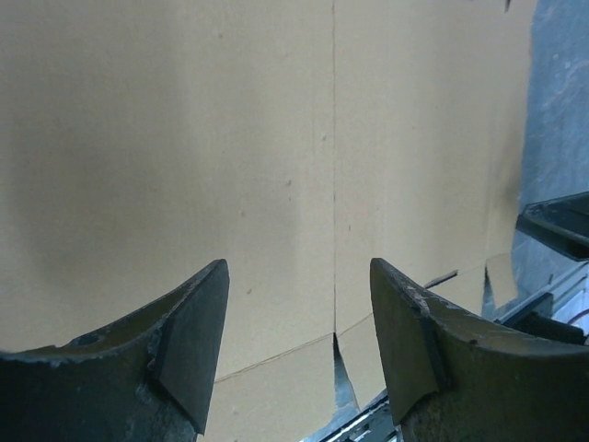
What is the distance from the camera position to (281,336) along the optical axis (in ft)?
0.759

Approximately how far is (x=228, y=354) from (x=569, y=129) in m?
0.581

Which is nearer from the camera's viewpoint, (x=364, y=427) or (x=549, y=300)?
(x=364, y=427)

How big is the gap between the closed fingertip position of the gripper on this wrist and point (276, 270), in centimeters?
7.4

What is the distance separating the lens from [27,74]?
0.135 m

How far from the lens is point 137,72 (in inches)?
6.21

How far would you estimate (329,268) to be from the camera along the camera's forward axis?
25.0cm

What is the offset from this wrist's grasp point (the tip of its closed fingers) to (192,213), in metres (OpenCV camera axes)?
(-0.052, -0.023, 0.034)

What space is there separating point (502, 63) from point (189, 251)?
367 mm

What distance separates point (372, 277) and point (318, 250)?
103mm

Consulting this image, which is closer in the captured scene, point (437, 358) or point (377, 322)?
point (437, 358)

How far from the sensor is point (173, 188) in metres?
0.175

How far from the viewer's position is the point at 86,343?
0.070 meters

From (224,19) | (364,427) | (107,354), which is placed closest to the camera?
(107,354)

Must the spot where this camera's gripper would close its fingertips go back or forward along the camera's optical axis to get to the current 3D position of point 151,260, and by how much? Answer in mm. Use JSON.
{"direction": "forward", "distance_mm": 24}

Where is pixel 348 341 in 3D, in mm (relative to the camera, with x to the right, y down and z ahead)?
(37, 92, 273)

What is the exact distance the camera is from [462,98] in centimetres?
32.7

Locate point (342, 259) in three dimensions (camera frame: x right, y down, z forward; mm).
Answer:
(30, 28, 257)

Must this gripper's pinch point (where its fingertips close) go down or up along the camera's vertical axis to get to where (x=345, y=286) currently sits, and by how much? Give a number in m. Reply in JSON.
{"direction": "down", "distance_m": 0.029}

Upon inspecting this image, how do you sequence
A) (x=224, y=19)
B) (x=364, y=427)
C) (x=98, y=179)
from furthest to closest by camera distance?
1. (x=364, y=427)
2. (x=224, y=19)
3. (x=98, y=179)

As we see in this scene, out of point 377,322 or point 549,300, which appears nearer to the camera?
point 377,322

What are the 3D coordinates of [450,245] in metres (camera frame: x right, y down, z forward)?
(0.148, 0.025, 0.351)

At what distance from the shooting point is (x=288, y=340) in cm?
23.6

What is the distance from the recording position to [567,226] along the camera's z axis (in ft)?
1.095

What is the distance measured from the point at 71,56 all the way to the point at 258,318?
0.160 meters

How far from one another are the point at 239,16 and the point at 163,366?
17.2cm
